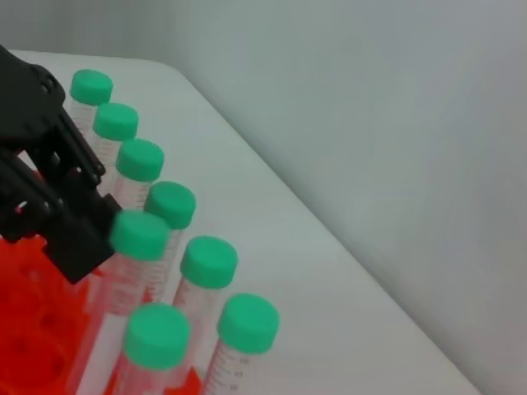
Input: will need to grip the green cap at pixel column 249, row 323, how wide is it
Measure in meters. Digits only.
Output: 0.020
